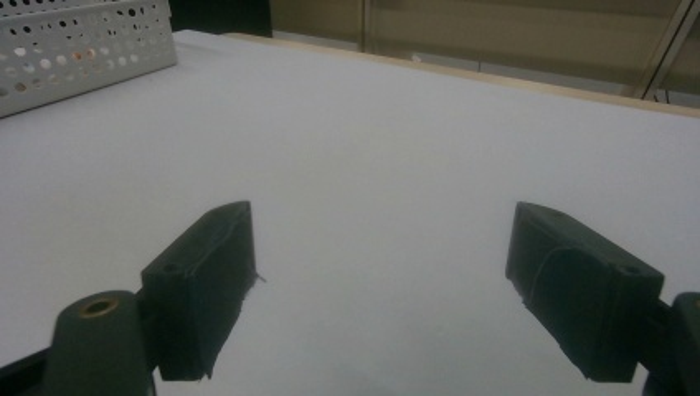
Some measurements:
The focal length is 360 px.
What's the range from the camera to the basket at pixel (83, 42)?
Looks like 38.2 cm.

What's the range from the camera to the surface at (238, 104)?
Looks like 37.7 cm.

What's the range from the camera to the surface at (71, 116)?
Looks like 35.5 cm.

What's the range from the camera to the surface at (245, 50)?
Looks like 53.9 cm.

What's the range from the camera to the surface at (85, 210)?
Looks like 23.8 cm.

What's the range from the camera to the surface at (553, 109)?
Looks like 36.9 cm.

